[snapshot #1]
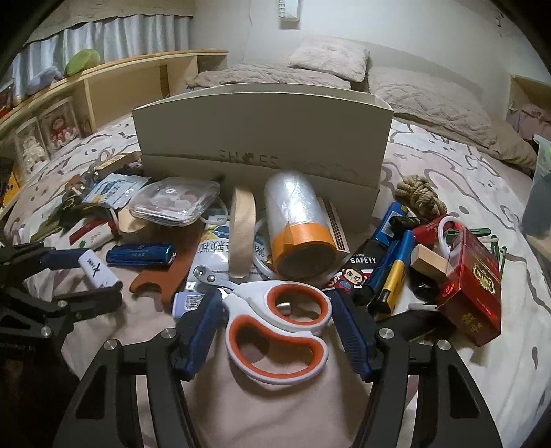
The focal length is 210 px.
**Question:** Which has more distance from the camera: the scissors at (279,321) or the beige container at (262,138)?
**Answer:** The beige container.

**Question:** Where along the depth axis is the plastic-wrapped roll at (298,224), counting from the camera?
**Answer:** Around 12.8cm.

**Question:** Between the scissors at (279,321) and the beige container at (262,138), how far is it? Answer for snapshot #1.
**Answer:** Around 14.6cm.

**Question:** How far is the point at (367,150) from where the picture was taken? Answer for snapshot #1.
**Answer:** Around 14.5cm.

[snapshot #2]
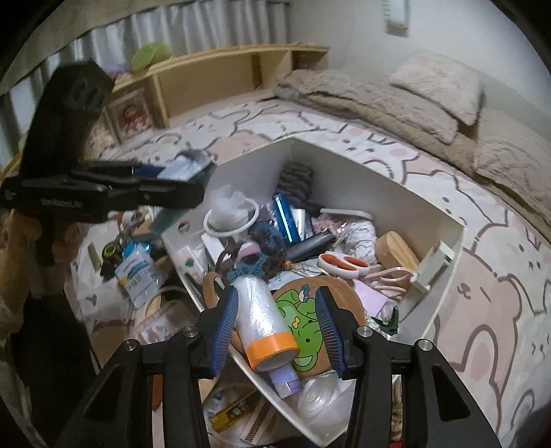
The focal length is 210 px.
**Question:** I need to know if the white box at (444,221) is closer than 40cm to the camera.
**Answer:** Yes.

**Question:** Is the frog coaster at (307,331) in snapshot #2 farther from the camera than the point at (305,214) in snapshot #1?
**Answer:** Yes.

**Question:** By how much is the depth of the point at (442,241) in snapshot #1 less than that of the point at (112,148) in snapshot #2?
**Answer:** 45.8cm.

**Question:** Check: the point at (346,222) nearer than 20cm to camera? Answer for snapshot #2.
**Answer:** No.

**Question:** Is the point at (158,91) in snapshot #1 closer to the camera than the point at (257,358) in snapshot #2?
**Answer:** No.

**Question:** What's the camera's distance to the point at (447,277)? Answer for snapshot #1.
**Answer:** Around 11.7cm.

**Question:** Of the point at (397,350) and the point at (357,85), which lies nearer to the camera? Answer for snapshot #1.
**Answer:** The point at (397,350).

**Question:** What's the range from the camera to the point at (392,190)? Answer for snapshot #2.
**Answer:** Around 24.1cm.

